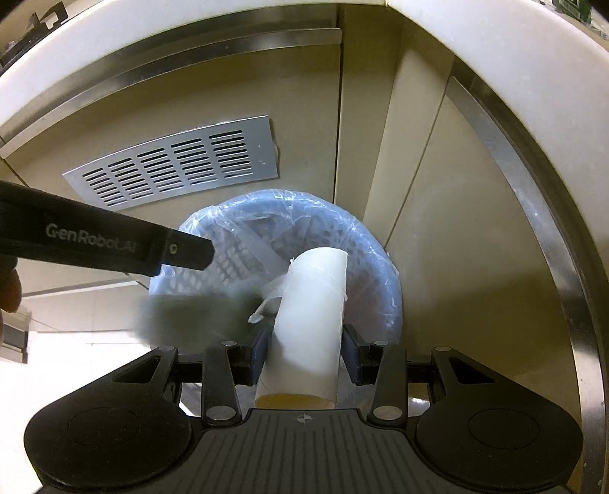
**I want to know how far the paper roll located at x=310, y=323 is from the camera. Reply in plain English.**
12.6 cm, roughly.

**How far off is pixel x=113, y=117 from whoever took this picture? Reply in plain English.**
Around 18.0 cm.

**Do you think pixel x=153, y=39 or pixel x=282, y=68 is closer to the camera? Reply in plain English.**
Should be pixel x=153, y=39.

